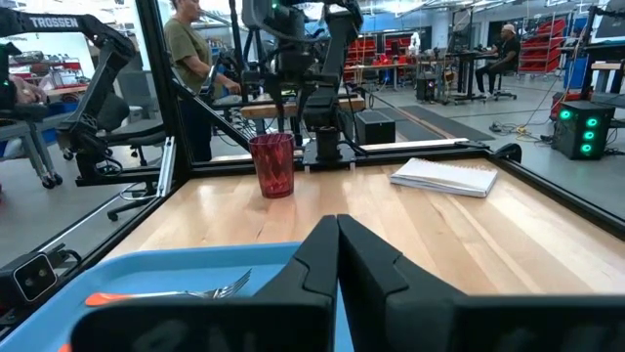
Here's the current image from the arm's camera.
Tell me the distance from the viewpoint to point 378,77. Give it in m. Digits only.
5.452
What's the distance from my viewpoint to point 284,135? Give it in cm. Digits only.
64.2
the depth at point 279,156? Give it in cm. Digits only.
61.7
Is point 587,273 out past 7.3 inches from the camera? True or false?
True
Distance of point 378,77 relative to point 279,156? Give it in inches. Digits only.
206.8
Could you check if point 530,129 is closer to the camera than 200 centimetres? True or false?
False
